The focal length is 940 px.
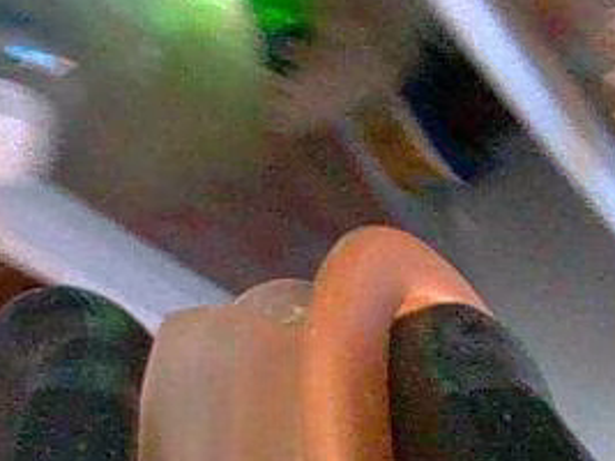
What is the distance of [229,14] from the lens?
55.2 centimetres

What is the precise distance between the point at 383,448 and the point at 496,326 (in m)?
0.019

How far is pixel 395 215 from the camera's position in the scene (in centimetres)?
62.7

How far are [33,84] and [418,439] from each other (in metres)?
0.235

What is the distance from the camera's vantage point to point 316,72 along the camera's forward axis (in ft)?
1.767

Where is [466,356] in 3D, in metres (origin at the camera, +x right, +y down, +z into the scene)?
(0.013, 0.011, 0.081)

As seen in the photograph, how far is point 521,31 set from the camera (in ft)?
0.688

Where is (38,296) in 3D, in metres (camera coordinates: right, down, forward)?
(-0.031, 0.007, 0.104)

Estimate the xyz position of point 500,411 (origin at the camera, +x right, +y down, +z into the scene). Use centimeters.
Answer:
(1.4, 1.4, 7.2)

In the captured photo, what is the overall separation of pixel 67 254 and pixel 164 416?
8.79 inches

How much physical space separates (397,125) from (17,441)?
55.2cm

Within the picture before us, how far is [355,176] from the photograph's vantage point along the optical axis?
61.9 cm

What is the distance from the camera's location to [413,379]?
8.0 centimetres

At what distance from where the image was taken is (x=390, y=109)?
604 millimetres

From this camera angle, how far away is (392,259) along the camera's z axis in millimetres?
104

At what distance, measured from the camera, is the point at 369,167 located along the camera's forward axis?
24.89 inches
